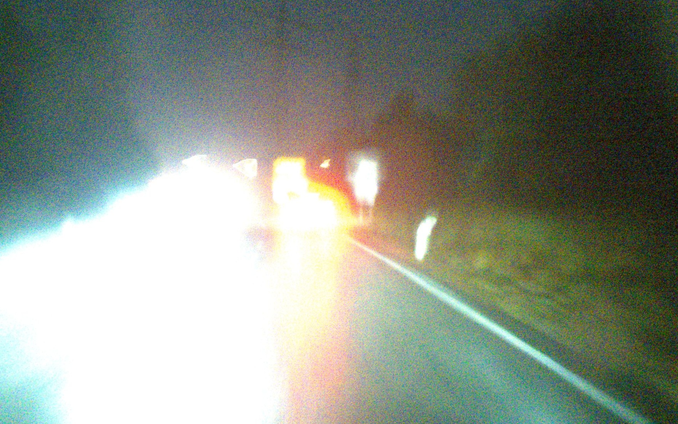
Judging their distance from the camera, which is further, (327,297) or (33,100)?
(33,100)

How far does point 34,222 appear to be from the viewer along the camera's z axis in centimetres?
2246

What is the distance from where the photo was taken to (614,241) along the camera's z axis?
15.1 metres

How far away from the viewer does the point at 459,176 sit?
30.6 meters

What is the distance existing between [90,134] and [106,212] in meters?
6.40

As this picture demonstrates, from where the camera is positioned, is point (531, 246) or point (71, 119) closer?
point (531, 246)

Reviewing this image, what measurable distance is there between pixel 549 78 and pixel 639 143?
422cm

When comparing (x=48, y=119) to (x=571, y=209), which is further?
(x=48, y=119)

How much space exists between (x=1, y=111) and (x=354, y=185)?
18732mm

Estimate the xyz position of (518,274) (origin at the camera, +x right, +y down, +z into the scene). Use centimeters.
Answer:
(419, 139, 1458)

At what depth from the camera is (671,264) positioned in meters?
12.3

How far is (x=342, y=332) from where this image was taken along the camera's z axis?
7255 millimetres

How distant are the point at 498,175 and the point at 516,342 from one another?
1886 centimetres

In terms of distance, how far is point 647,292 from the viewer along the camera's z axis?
11.4 meters

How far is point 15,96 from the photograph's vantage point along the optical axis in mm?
26699

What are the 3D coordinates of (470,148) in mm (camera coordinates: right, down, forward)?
(5816, -2702, 27547)

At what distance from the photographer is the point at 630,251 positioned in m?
13.6

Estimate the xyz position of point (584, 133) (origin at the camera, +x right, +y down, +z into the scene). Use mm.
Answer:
(7345, -2255, 18611)

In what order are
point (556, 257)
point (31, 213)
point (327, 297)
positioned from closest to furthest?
1. point (327, 297)
2. point (556, 257)
3. point (31, 213)

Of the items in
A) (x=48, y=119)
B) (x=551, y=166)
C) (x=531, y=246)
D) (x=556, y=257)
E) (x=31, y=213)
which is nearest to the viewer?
(x=556, y=257)

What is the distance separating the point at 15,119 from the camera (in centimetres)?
2670

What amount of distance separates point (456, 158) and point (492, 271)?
60.6 feet

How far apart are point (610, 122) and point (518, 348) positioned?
13.0 meters
